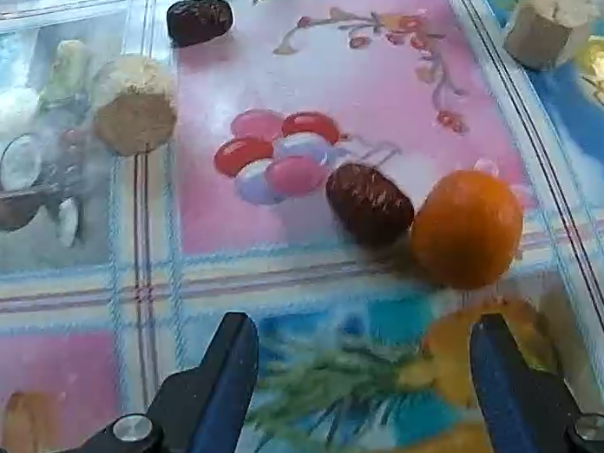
Q1. If I tell you to grab whichever is farther right in the image, which do you take, the orange tangerine at (x=465, y=229) or the darker date at (x=198, y=20)?
A1. the orange tangerine

Q2. With 12 o'clock as straight ahead, which is closer to the direction of the orange tangerine at (x=465, y=229) for a viewer at the camera looking where it looks: 9 o'clock or 3 o'clock?
A2. 3 o'clock

Q3. Picture a shutter sliding down over the image from the top. Which gets covered first: the orange tangerine at (x=465, y=229) or the darker date at (x=198, y=20)?
A3. the darker date

Q4. If the red date at (x=368, y=205) and the darker date at (x=198, y=20) swapped places, which way would the darker date at (x=198, y=20) have to move across the image, right or left?
A4. right

Q5. After applying np.flipud to the image, which would appear lower, the darker date at (x=198, y=20) or the orange tangerine at (x=465, y=229)?
A5. the darker date

